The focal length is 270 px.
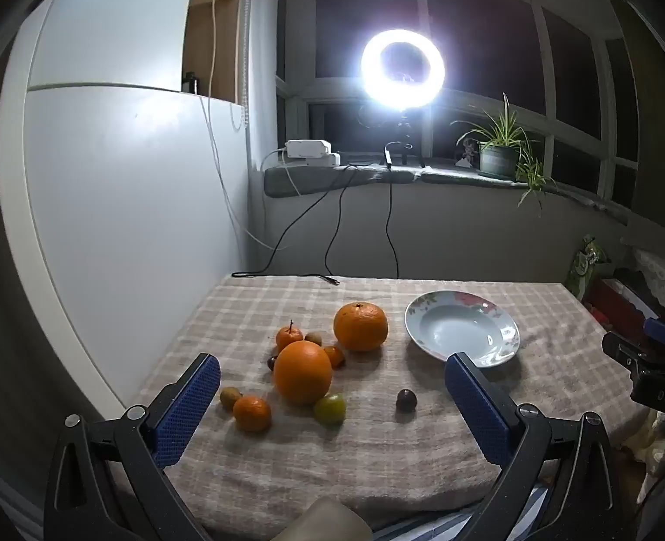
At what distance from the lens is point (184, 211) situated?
1.387ft

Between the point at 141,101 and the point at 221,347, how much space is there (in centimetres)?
39.0

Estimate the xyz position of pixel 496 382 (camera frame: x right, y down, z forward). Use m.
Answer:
(0.210, 0.142, 0.274)

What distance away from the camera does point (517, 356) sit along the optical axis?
0.311 m

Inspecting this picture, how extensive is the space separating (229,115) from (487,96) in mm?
1452

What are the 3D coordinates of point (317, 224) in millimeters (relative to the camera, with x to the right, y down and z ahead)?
(-44, -131, 760)

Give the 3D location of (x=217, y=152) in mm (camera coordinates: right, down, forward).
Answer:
(-254, -261, 511)

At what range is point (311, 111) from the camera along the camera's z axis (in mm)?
1307

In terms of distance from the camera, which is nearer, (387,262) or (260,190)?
(260,190)

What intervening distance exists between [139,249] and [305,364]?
0.282 metres

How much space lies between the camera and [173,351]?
342 millimetres

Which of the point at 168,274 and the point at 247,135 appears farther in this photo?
the point at 247,135

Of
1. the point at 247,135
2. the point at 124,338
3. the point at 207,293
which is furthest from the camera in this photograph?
the point at 247,135

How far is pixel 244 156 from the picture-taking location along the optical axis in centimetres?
67.3

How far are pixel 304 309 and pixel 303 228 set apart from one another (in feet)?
1.229

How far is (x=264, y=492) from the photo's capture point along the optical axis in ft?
0.573

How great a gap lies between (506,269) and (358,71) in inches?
48.66

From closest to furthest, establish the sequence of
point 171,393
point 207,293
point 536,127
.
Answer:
point 171,393
point 207,293
point 536,127

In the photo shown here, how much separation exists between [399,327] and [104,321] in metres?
0.419

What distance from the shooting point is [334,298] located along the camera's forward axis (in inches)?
18.66

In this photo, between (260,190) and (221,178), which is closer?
(221,178)

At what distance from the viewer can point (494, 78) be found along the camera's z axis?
3.518ft

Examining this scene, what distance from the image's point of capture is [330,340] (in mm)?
375
